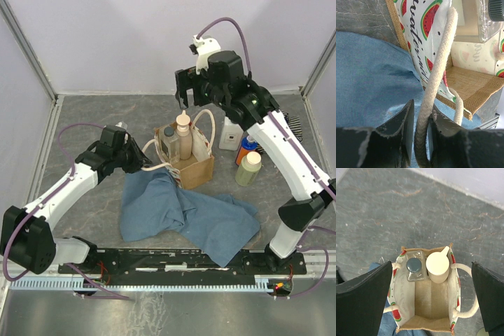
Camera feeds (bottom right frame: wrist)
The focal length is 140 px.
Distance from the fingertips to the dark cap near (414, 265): 178 millimetres.
